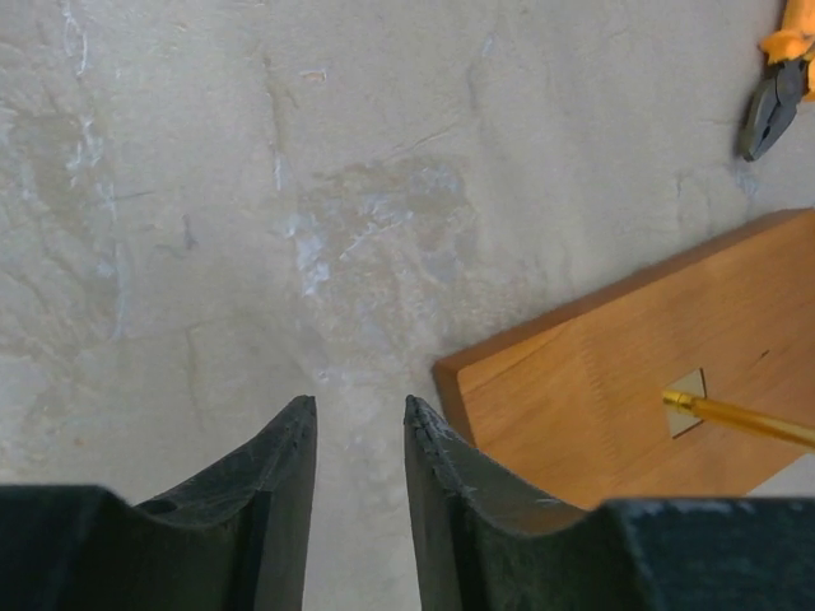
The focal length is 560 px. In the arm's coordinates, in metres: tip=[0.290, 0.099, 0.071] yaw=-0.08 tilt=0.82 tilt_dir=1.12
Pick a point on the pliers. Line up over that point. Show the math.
Pliers: at (796, 79)
Spot straight below the gripper: (305, 375)
Error right in the image ≈ 0.244 m
Error up in the image ≈ 0.132 m
Image right, in the arm's axes = (cos(yaw), sin(yaw)) = (cos(-0.08), sin(-0.08)) = (0.997, -0.080)
Image up, in the arm's axes = (-sin(yaw), cos(yaw)) = (0.080, 0.997)
Move = error right * image right + error up * image up = 0.244 * (0.997, -0.080) + 0.132 * (0.080, 0.997) = (0.254, 0.112) m
New position = tip + move = (0.290, 0.099) + (0.254, 0.112) = (0.544, 0.211) m
Length of the move = sqrt(0.254^2 + 0.112^2) = 0.278 m
Lined up already (within 0.02 m)? 0.278 >= 0.02, so no
